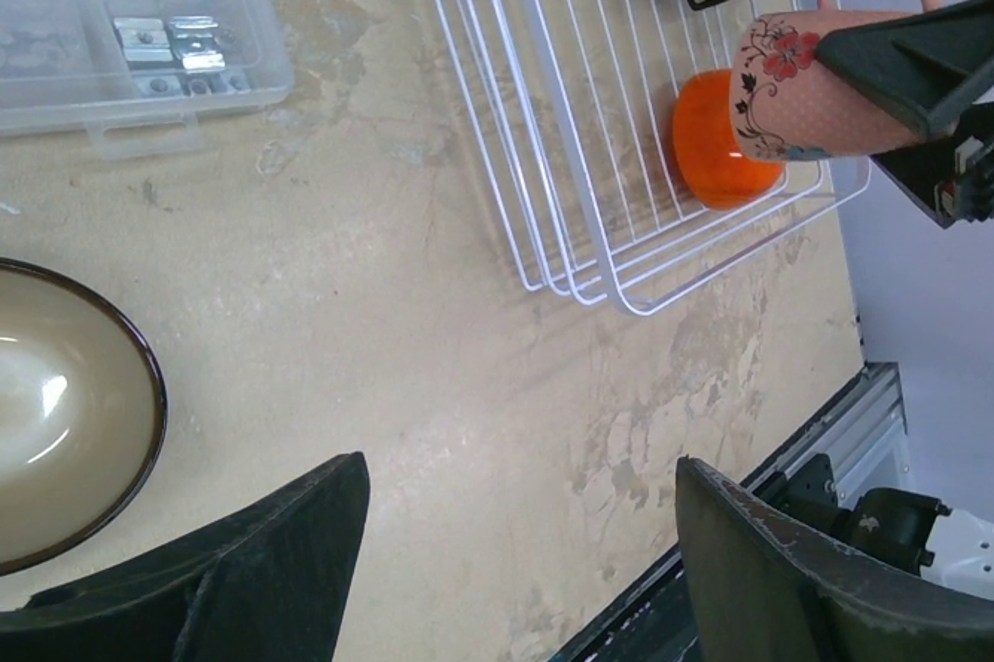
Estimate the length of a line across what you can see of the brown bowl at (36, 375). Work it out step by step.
Actual size ≈ 10.7 cm
Edges: (39, 268), (39, 561)
Size in the image = 561 − 268 = 293 px
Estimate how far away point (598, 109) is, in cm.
47.9
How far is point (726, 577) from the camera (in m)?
0.104
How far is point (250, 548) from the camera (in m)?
0.090
